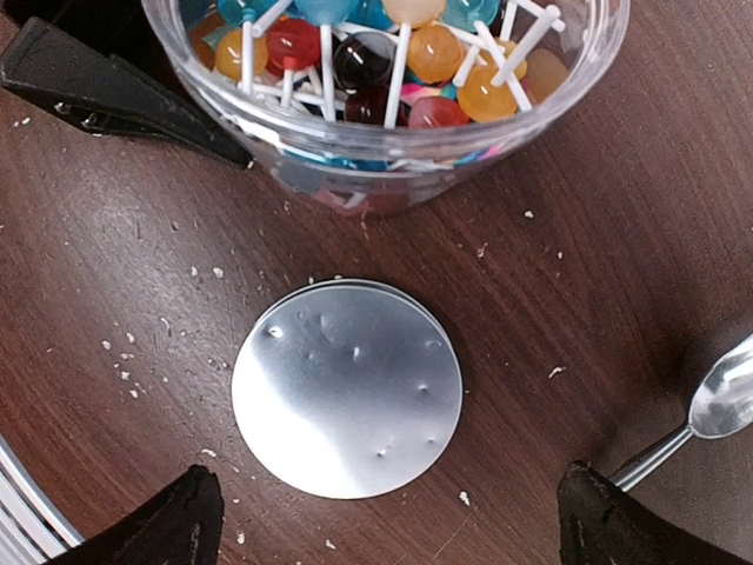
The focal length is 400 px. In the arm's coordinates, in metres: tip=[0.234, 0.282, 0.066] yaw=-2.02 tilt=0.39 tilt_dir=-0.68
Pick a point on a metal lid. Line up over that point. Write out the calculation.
Metal lid: pixel (348, 385)
Spot straight below the gripper: (376, 426)
Gap right in the picture ≈ -0.010 m
Gap up in the picture ≈ 0.016 m
Picture right, in the arm's axes = (cos(yaw), sin(yaw)) = (cos(-2.02), sin(-2.02)) = (-0.434, -0.901)
Picture up, in the arm's axes = (-sin(yaw), cos(yaw)) = (0.901, -0.434)
Move = gap right × picture right + gap up × picture up = -0.010 × (-0.434, -0.901) + 0.016 × (0.901, -0.434) = (0.019, 0.002) m
New position = tip + move = (0.234, 0.282) + (0.019, 0.002) = (0.253, 0.284) m
Distance to move = √(0.019² + 0.002²) = 0.019 m
Lined up before the move (within 0.02 m)? 0.019 < 0.02, so yes
